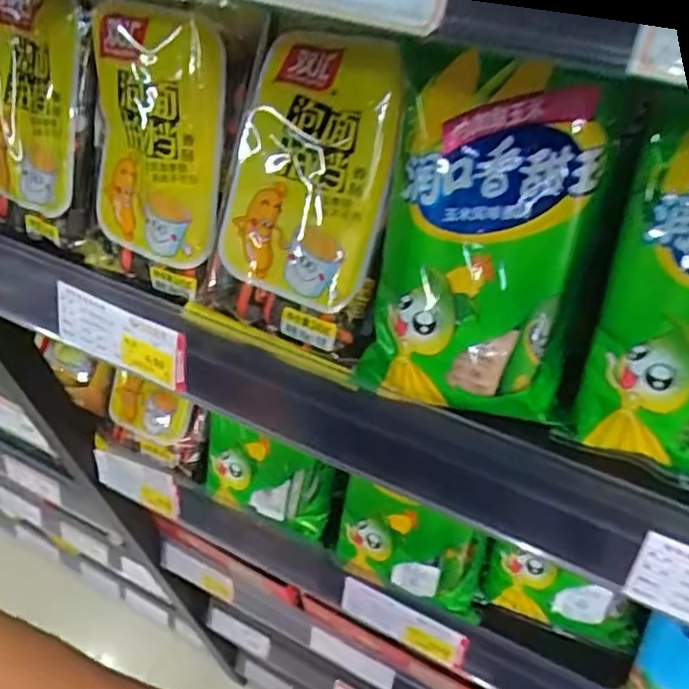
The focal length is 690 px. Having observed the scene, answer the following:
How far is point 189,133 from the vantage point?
341mm

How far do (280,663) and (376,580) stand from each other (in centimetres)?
48.3

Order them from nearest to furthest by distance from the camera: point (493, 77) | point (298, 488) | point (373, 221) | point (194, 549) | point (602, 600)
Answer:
1. point (493, 77)
2. point (373, 221)
3. point (602, 600)
4. point (298, 488)
5. point (194, 549)

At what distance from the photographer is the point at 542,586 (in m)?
0.490

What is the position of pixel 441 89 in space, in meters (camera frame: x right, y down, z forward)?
(0.041, -0.107, 0.288)

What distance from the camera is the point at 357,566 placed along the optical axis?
1.731 feet

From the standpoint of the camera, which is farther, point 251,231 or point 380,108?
point 251,231

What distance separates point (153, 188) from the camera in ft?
1.206

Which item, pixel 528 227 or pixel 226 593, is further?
pixel 226 593

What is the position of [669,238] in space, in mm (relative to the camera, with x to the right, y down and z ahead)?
(128, -42, 271)

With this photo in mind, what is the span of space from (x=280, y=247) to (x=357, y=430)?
99mm

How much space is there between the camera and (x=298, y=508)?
1.783 ft

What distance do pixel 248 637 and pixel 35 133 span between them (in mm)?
723

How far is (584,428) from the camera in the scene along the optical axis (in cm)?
31.4

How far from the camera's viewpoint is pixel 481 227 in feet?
0.979

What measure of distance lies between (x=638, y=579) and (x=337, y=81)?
0.856ft

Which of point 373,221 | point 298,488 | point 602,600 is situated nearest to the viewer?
point 373,221

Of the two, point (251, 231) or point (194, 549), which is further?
point (194, 549)

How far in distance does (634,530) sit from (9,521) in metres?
1.374

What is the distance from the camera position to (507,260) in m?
0.297

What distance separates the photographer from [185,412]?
1.925 feet

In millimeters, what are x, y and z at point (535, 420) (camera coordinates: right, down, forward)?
(89, 35, 319)

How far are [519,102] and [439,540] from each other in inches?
12.32
